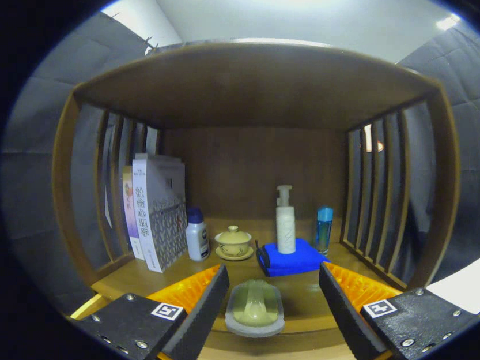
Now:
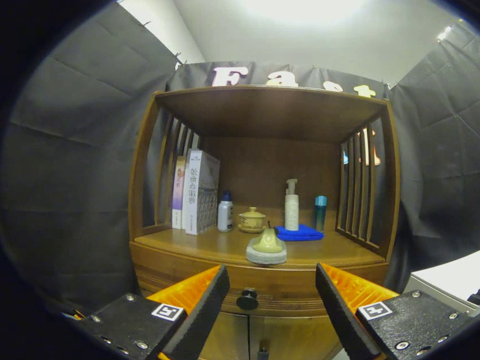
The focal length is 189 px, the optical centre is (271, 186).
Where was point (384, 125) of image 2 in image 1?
[433, 119]
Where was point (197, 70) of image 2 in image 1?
[166, 49]
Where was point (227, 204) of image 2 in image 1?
[197, 228]
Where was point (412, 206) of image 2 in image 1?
[419, 202]
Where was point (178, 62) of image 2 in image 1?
[149, 46]
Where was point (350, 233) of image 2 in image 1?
[363, 254]
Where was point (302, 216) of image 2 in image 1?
[300, 233]
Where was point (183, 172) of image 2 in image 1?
[131, 189]
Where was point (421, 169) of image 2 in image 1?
[429, 161]
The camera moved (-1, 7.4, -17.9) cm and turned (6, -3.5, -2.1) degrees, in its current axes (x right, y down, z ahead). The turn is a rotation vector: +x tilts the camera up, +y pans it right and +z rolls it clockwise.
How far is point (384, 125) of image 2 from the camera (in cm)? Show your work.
In image 1: (433, 119)
Lens distortion: too large to triangulate
Depth ≈ 34.7 cm
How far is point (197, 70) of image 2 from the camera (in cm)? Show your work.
In image 1: (166, 49)
Lens distortion: too large to triangulate
Depth ≈ 115.6 cm
